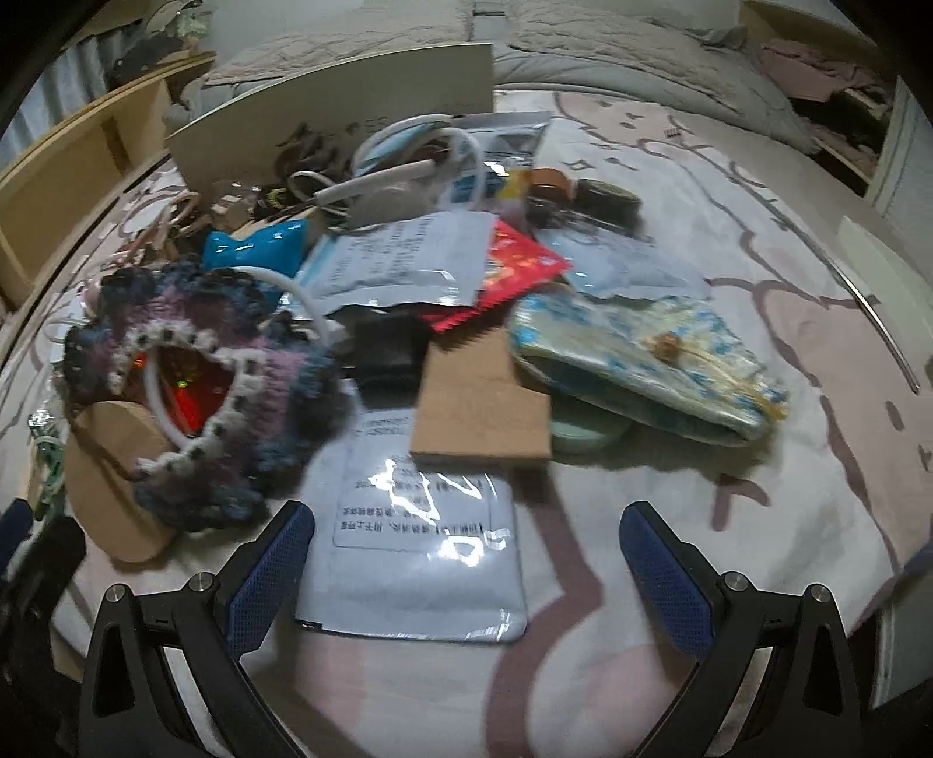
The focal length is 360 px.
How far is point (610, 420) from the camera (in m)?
0.12
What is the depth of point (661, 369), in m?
0.11
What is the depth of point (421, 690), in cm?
7.6
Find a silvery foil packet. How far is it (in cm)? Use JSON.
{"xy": [420, 548], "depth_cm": 9.8}
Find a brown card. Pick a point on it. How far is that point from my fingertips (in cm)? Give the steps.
Where the fingertips would meet: at (472, 500), depth ≈ 12.9 cm
Brown card: at (484, 403), depth ≈ 11.4 cm
Ahead = object depth - fingertip depth = 11.4 - 12.9 = -1.5 cm
Right of the fingertips ≈ 0.4 cm
Down from the fingertips ≈ -3.6 cm
Straight-line distance = √(ahead² + right² + down²) = √((-1.5)² + 0.4² + (-3.6)²) = 3.9 cm
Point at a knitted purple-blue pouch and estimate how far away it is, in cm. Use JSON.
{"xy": [228, 374], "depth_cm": 10.9}
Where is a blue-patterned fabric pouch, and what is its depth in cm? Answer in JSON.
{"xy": [648, 356], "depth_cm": 11.6}
